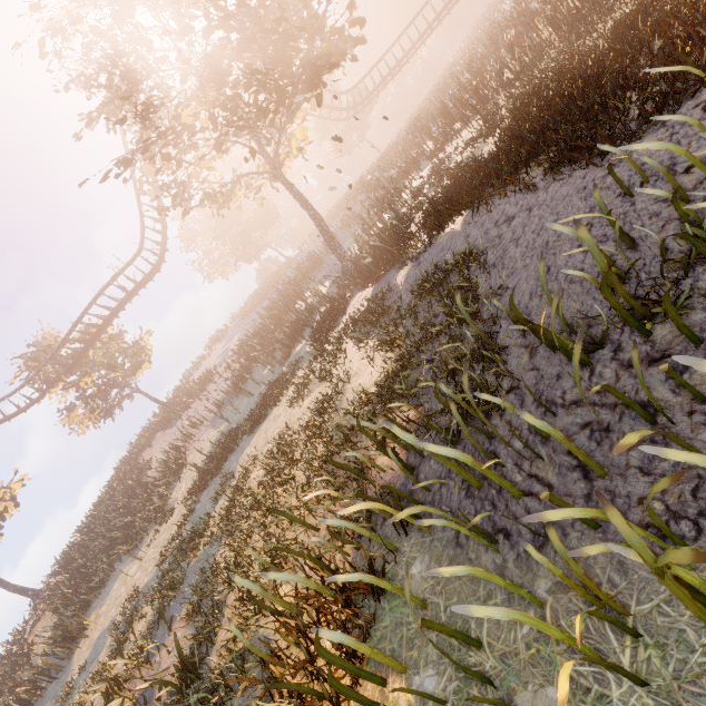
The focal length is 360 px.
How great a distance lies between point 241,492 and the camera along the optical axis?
987 centimetres

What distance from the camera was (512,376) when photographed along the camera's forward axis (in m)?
3.90

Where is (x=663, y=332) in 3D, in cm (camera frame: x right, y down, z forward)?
(255, -17, 292)

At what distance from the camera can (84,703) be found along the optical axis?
9457 millimetres

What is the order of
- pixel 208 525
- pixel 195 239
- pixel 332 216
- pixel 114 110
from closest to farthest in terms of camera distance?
1. pixel 208 525
2. pixel 114 110
3. pixel 332 216
4. pixel 195 239

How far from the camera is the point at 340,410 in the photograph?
8075 mm

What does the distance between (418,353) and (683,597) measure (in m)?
4.95

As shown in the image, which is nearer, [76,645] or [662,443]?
[662,443]

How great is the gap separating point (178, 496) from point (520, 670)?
18256 millimetres

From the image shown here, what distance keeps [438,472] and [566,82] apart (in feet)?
31.2

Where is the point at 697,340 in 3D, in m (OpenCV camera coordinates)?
(2.51, -0.09, 2.59)

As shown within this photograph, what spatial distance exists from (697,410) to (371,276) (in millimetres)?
11909

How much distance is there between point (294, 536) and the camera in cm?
625

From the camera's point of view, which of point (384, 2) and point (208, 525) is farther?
point (384, 2)

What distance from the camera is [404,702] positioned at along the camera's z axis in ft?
9.22

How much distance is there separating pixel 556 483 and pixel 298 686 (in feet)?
9.74

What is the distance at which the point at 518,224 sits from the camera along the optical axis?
649cm

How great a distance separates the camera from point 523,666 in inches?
90.6

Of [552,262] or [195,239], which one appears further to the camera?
[195,239]

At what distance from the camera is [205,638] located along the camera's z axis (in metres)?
6.10

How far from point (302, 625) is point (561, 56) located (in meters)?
15.2

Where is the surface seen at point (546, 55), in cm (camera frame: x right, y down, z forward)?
(678, -1046, 1252)

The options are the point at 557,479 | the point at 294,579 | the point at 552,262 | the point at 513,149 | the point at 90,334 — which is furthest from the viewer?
the point at 90,334
